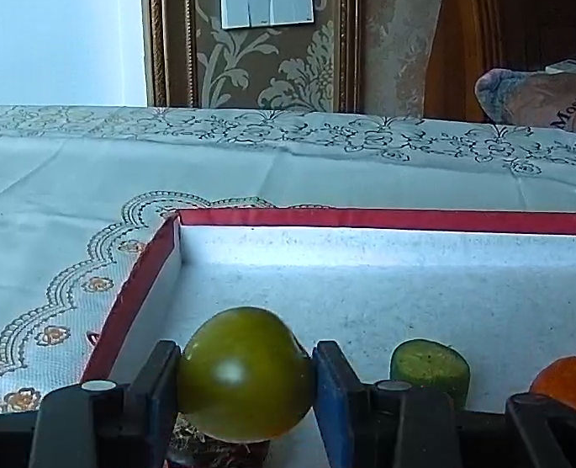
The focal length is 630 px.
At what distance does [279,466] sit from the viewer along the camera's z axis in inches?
9.15

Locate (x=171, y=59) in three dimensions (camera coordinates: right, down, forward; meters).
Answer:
(-0.175, -0.263, 0.916)

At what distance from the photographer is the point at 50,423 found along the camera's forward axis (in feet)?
0.282

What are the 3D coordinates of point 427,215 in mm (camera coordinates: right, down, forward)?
(82, -10, 365)

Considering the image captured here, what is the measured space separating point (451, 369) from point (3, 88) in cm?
81.7

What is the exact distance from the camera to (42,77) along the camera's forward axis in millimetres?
867

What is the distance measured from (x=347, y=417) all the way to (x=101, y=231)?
333mm

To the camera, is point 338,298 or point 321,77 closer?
point 338,298

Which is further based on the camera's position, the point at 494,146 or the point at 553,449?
the point at 494,146

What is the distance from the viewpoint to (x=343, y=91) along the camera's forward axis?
3.742 ft

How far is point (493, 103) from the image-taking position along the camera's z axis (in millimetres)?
1175

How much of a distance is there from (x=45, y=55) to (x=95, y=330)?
2.236 feet

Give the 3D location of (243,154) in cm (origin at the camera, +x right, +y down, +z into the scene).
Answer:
(-3.8, -6.9, 54.3)

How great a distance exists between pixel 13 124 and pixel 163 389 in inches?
24.12

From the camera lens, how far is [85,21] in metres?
0.863

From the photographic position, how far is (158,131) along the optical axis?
2.028ft

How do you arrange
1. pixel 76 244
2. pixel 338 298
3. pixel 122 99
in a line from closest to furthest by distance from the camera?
1. pixel 338 298
2. pixel 76 244
3. pixel 122 99

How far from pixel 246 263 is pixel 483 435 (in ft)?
0.914

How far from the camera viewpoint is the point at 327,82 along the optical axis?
1.109 metres

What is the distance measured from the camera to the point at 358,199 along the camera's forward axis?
470 millimetres

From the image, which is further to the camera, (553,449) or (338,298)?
(338,298)

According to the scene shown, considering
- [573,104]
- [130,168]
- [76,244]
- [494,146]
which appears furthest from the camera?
[573,104]

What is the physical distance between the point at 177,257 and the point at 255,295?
0.053m
